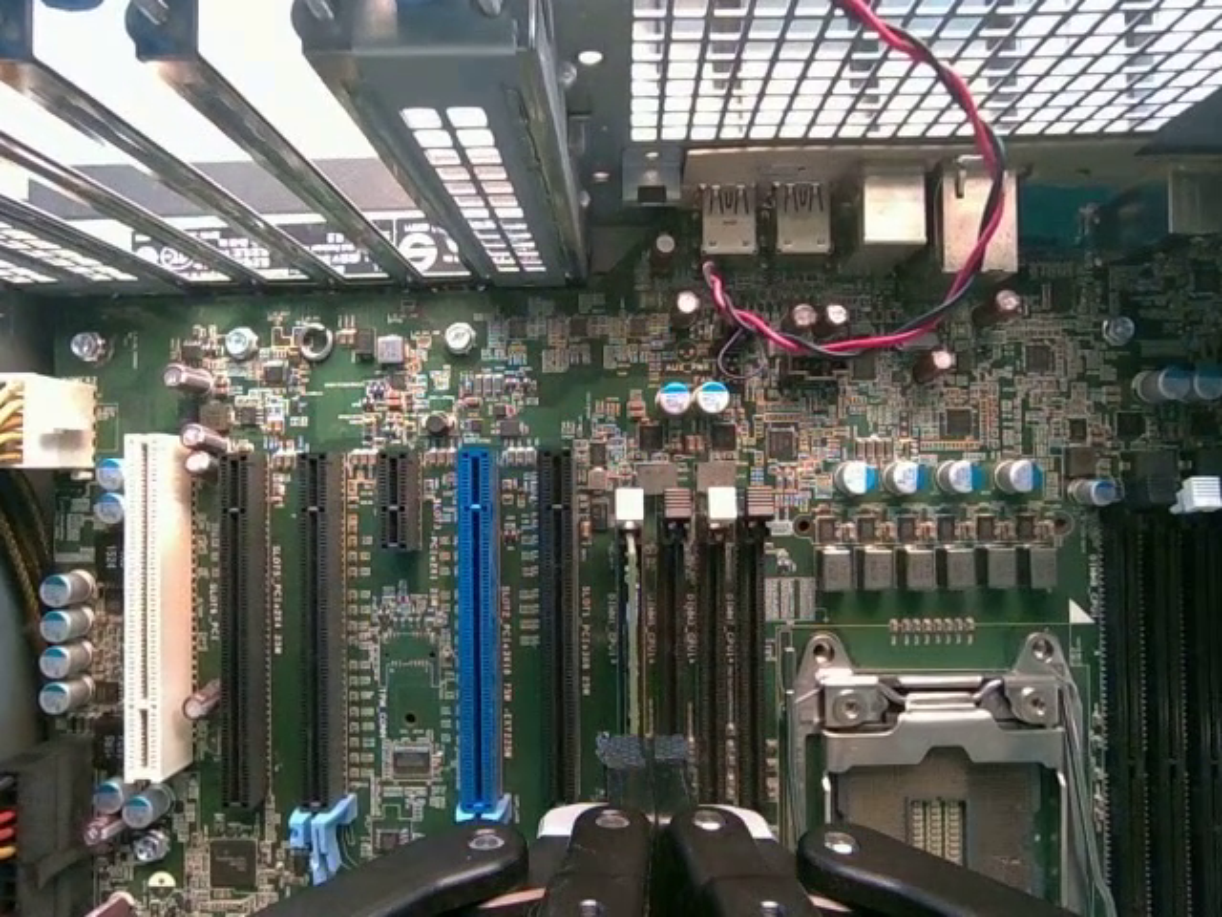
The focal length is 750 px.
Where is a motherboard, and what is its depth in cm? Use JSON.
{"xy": [440, 558], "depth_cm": 19.9}
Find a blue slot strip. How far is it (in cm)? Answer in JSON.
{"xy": [482, 801], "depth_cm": 18.8}
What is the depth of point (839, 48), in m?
0.126
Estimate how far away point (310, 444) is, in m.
0.201
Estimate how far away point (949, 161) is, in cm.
16.7
